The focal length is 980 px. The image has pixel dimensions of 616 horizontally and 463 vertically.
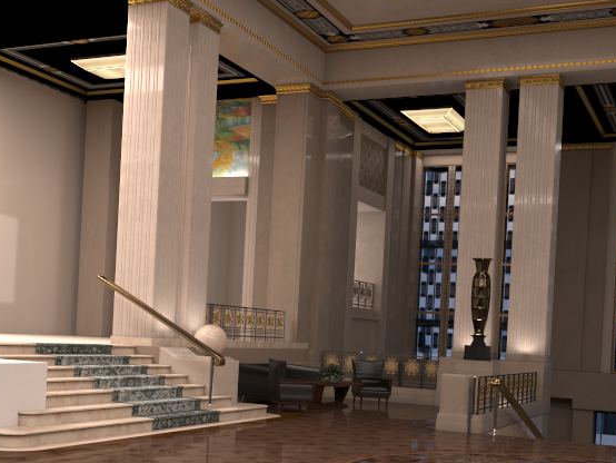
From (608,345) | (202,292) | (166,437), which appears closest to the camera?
(166,437)

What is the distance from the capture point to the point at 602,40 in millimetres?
18936

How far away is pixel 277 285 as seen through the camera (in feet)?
66.2

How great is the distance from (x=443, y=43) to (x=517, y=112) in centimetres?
331

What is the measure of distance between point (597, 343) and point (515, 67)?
8.64 m

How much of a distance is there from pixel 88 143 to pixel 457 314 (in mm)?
9176

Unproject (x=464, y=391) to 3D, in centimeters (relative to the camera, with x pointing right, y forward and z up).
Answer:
(219, 1392, -225)

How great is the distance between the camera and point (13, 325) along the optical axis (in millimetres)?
20163

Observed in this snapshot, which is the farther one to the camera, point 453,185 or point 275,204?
point 453,185

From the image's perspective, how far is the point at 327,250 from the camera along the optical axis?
21.0 m

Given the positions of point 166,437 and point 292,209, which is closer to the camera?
point 166,437

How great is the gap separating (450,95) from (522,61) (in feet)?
8.24

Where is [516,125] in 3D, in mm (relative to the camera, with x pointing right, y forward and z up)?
(4779, 23732, 2410)

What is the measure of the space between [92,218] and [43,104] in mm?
2737

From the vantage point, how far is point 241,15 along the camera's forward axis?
17.3 meters

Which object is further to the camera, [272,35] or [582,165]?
[582,165]

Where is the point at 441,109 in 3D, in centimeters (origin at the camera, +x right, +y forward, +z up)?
(296, 2278, 268)

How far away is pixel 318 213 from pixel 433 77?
351 centimetres

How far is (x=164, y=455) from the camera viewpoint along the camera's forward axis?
9.37m

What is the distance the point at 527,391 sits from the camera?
17.6 meters

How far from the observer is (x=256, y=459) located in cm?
956

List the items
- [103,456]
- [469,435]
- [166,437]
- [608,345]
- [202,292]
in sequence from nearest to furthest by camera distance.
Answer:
[103,456]
[166,437]
[469,435]
[202,292]
[608,345]

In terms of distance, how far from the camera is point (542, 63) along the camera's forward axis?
19.3 meters
